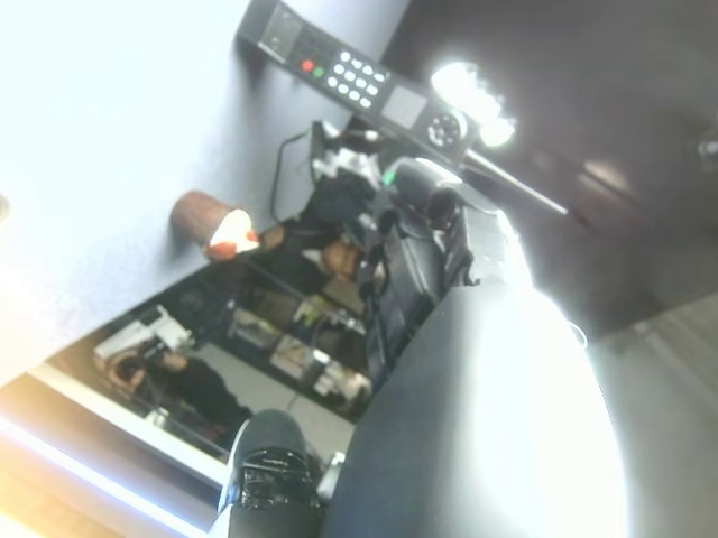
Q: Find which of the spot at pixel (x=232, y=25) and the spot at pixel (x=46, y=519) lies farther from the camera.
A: the spot at pixel (x=46, y=519)
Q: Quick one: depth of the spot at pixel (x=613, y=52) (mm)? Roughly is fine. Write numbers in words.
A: six hundred forty millimetres
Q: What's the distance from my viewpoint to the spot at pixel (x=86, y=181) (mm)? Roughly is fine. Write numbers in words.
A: two hundred fifty-one millimetres
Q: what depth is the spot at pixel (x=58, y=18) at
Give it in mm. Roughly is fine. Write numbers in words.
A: one hundred seventy-five millimetres
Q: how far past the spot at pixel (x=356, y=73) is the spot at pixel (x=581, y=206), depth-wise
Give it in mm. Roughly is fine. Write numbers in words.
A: five hundred thirteen millimetres
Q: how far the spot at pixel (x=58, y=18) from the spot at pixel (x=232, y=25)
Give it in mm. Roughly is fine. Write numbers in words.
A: one hundred forty-seven millimetres
